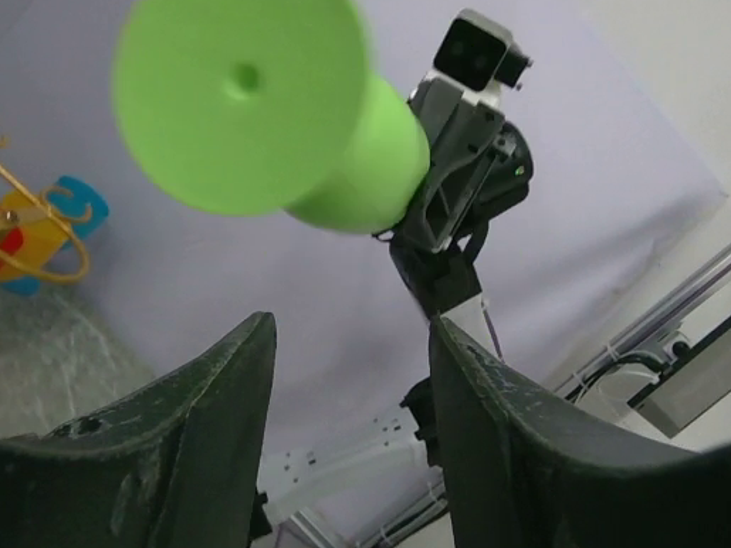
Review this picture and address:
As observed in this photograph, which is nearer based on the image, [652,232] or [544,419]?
[544,419]

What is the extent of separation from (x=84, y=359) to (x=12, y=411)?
15.4cm

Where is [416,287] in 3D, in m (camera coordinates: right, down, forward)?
(0.046, 0.012, 0.503)

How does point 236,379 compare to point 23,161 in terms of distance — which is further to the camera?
point 23,161

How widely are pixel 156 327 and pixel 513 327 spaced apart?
59.0cm

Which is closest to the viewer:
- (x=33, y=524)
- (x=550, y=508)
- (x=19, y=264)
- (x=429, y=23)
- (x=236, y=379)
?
(x=33, y=524)

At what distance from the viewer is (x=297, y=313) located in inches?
35.43

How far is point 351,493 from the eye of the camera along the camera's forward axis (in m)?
0.952

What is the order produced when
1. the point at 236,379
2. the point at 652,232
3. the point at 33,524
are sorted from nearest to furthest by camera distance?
the point at 33,524, the point at 236,379, the point at 652,232

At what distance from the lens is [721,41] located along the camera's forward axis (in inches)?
32.67

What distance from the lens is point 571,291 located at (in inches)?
35.68

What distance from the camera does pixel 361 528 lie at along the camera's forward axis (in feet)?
3.155

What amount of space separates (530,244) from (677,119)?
29.7cm

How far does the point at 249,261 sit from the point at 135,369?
0.791ft

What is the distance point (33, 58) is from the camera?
86.5cm

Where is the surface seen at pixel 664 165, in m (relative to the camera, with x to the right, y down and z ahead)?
(0.471, -0.171, 0.868)

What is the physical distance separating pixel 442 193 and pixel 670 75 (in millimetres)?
697

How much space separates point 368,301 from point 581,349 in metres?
0.364

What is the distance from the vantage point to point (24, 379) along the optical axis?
67.8cm

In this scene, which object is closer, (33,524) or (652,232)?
(33,524)

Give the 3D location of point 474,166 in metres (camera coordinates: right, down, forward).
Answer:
(0.070, -0.069, 0.355)

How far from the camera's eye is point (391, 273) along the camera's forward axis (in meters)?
0.880

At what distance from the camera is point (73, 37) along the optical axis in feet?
2.792
